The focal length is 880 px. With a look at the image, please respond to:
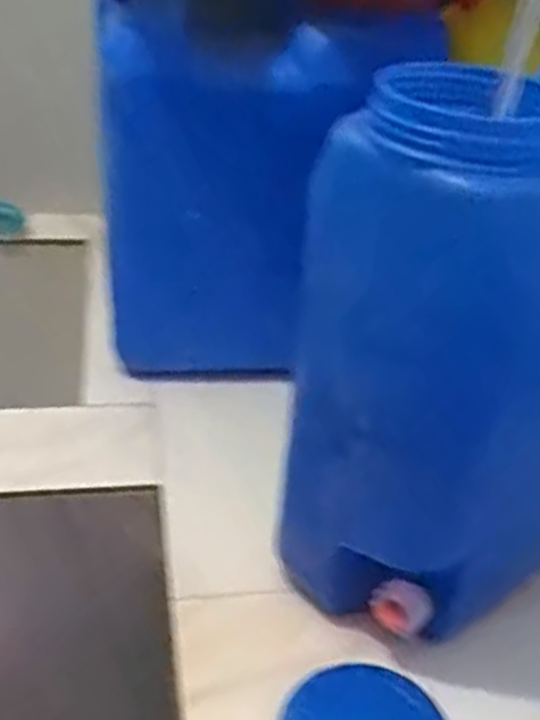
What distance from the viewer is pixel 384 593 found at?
644 mm

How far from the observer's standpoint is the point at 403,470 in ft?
1.964

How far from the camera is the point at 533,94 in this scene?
0.532 meters

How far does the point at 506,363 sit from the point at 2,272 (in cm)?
81.1

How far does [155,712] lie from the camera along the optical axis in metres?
1.017

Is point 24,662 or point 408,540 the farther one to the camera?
point 24,662

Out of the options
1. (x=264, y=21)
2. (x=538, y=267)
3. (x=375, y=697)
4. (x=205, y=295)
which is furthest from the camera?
(x=205, y=295)

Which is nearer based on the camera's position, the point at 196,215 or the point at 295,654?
the point at 295,654

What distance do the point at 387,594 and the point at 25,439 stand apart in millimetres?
404

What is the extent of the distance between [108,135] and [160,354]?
230 millimetres

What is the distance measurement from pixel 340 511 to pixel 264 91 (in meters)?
0.420

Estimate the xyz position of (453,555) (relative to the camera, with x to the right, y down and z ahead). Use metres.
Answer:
(0.127, 0.136, 0.605)

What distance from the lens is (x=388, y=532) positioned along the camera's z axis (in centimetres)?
61.6

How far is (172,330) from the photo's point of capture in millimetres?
929

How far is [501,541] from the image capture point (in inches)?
24.87

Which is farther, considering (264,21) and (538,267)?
(264,21)

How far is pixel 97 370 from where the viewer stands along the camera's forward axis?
0.951 meters

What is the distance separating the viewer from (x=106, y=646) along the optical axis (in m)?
0.937

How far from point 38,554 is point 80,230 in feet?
1.798

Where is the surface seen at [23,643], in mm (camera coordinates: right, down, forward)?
(-257, 295, 904)

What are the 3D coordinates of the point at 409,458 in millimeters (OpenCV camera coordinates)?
(95, 68, 597)

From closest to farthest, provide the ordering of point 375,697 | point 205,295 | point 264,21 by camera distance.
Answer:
point 375,697 < point 264,21 < point 205,295

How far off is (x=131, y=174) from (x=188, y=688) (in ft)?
1.609
